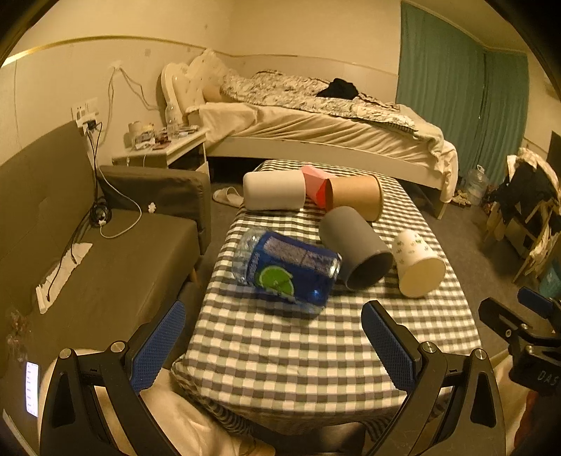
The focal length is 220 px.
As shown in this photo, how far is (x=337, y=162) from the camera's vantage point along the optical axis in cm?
124.7

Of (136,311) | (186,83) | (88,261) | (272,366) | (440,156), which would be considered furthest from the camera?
(186,83)

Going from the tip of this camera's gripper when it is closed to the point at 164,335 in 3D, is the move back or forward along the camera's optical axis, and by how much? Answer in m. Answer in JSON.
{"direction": "back", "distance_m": 0.049}

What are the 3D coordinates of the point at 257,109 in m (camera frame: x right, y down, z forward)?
(-0.093, -0.815, 1.167)

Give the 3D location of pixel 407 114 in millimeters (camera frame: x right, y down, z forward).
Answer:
(1274, -1190, 1485)

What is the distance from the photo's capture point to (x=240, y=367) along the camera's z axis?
0.18 meters

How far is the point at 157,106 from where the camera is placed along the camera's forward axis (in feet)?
3.54

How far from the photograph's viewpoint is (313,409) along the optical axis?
15.1 cm

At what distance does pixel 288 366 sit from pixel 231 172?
5.344 feet

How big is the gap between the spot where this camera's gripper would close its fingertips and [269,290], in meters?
0.10

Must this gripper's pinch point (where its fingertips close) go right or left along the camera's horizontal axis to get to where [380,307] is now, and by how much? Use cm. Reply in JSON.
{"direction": "right", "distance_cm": 5.4}

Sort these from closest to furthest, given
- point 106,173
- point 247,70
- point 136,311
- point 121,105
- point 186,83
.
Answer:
point 136,311 → point 106,173 → point 121,105 → point 186,83 → point 247,70

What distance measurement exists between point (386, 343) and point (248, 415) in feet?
0.57

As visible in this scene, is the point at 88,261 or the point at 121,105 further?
the point at 121,105

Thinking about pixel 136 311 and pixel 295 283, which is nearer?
pixel 295 283

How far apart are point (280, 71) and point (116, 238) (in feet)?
8.41

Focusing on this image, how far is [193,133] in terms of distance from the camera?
1.04m

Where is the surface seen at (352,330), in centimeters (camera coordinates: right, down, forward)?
(9.0, 10.1, 21.5)

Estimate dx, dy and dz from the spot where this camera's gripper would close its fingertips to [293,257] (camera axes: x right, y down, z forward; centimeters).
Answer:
(2.1, -1.8, 8.1)

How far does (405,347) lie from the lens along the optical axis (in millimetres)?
64

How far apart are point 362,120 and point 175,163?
1113mm

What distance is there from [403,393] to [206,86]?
6.495 ft

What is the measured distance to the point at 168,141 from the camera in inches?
35.44

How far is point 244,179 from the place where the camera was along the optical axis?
0.35m

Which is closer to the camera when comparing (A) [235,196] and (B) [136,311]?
(B) [136,311]

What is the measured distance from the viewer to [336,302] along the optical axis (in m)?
0.24

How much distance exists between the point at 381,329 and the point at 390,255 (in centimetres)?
17.6
